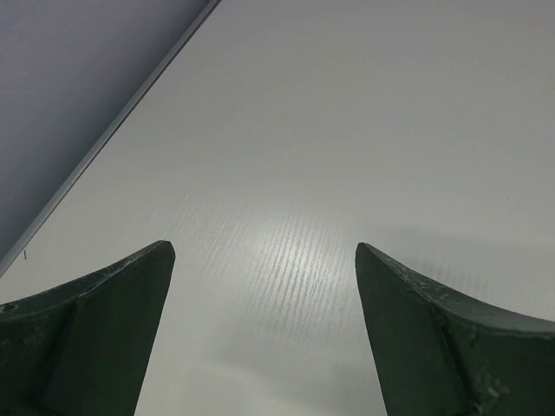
Next: pixel column 279, row 101 or pixel column 238, row 276, which is closer to the camera?
Options: pixel column 279, row 101 | pixel column 238, row 276
Answer:
pixel column 238, row 276
Depth to pixel column 461, row 64, please.
Options: 27.2 inches | 56.8 inches | 13.0 inches | 6.2 inches
Answer:
13.0 inches
For this image, determine the depth of pixel column 92, row 380.
Options: 9.0 inches | 2.1 inches | 3.4 inches | 5.5 inches
Answer:
3.4 inches
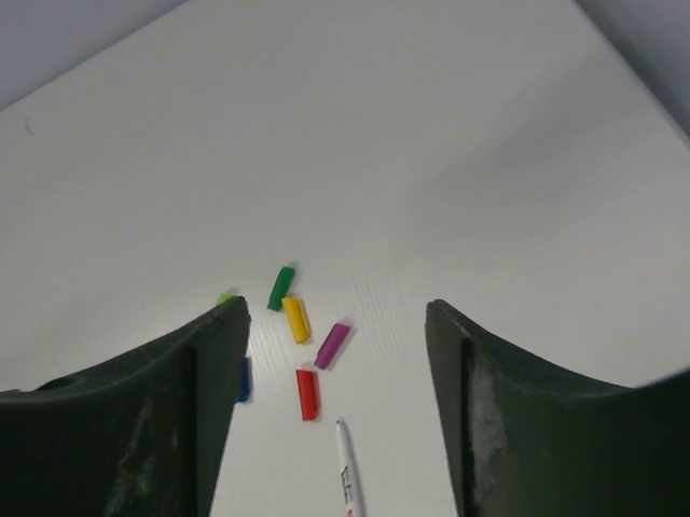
Next: pixel column 527, row 81 or pixel column 451, row 492, which is closer to the camera?
Options: pixel column 527, row 81 | pixel column 451, row 492
Answer:
pixel column 451, row 492
Depth to pixel column 421, row 93, please.
Options: 161.3 inches | 15.9 inches | 34.5 inches | 74.6 inches
Answer:
15.9 inches
For this image, determine the depth of pixel column 591, row 335.
Options: 20.7 inches | 12.2 inches | 35.2 inches | 60.0 inches
Answer:
12.2 inches
